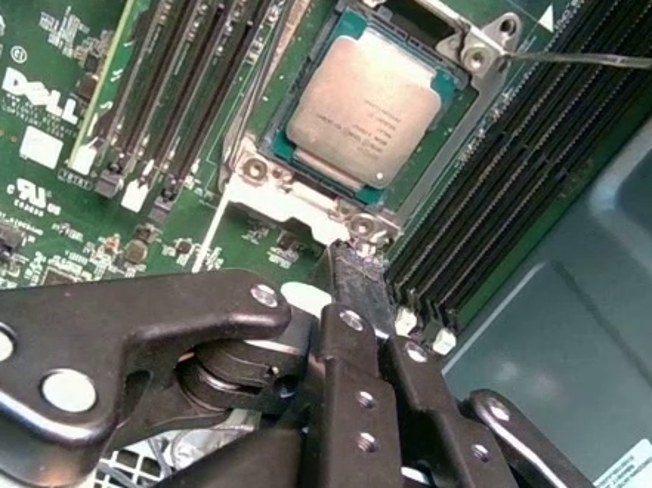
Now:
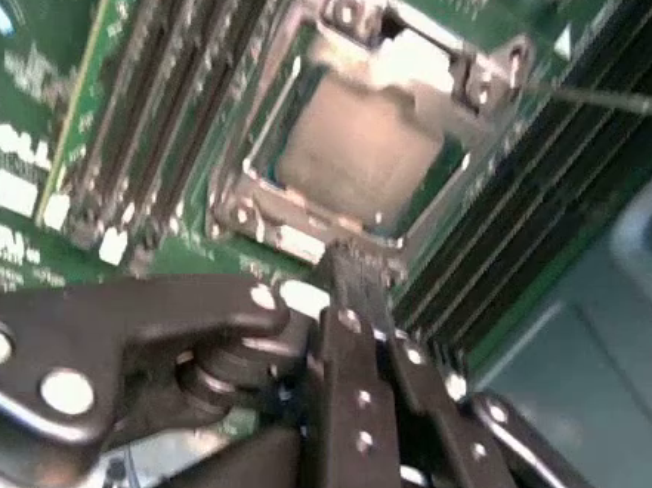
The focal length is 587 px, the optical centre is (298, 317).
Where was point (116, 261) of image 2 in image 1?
[136, 209]
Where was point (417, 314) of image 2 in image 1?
[411, 273]
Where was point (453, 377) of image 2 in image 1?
[443, 334]
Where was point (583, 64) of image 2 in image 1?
[564, 38]
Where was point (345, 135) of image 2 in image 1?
[352, 96]
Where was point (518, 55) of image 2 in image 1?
[507, 28]
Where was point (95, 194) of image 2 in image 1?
[117, 148]
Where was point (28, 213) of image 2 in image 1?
[52, 167]
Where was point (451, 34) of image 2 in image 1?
[448, 6]
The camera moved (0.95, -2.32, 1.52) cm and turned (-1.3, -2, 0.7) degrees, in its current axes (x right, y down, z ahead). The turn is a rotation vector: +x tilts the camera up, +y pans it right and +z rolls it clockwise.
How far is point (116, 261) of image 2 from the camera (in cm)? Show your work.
In image 1: (136, 209)
Lens distortion: small
Without the rotation = (136, 209) rotated by (1.3, 2, -0.7) degrees = (156, 198)
Shift in y = 198 - 261 = -63 px
Pixels from centre = 198 - 317 = -119 px
Depth = (focal length × move down - pixels from centre × move ahead) / shift = (587 × (-2.32) - (-119) × 1.52) / (-63) = (-1361.84 - (-180.88)) / (-63) = -1180.96 / (-63) = 18.7 cm
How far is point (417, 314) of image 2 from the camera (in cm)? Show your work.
In image 1: (411, 273)
Lens distortion: small
Without the rotation = (411, 273) rotated by (1.3, 2, -0.7) degrees = (432, 258)
Shift in y = 258 - 314 = -56 px
Pixels from centre = 258 - 317 = -59 px
Depth = (focal length × move down - pixels from centre × move ahead) / shift = (587 × (-2.32) - (-59) × 1.52) / (-56) = (-1361.84 - (-89.68)) / (-56) = -1272.16 / (-56) = 22.7 cm
